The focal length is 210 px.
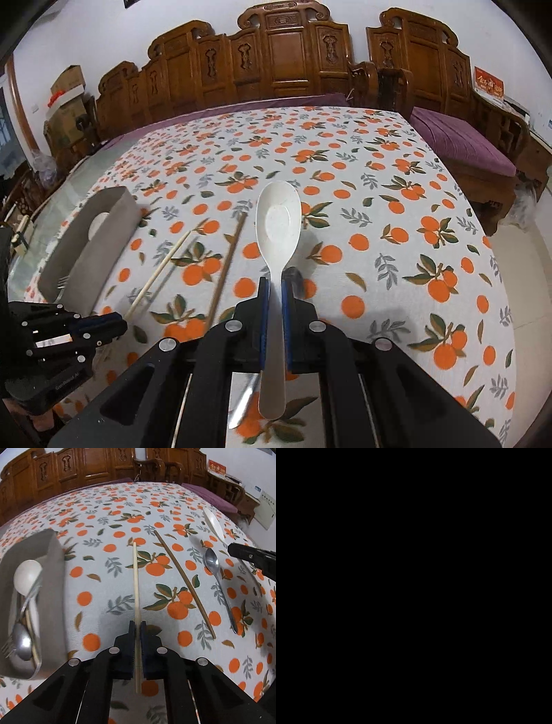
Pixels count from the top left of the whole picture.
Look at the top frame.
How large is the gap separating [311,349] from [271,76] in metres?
1.280

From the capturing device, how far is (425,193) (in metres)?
0.239

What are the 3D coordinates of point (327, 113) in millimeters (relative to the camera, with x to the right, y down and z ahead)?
(131, -300, 464)

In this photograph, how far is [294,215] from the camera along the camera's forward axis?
14.5 centimetres

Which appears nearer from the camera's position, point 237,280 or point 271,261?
point 271,261

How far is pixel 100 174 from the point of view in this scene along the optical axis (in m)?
0.487

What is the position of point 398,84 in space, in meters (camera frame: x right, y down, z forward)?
(0.441, -0.528, 0.522)

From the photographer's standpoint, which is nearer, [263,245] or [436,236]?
[263,245]

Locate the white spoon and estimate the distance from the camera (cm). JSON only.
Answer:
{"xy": [277, 224], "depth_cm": 14.4}

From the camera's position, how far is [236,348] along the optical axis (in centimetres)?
7.0

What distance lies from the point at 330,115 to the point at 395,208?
0.339m

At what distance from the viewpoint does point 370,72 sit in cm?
45.5

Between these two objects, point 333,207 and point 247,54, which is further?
point 247,54

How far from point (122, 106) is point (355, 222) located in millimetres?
1932

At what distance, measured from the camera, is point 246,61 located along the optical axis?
925mm

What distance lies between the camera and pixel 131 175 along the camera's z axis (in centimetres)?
40.3

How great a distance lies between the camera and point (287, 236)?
141 mm

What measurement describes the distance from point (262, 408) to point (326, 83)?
4.144 ft
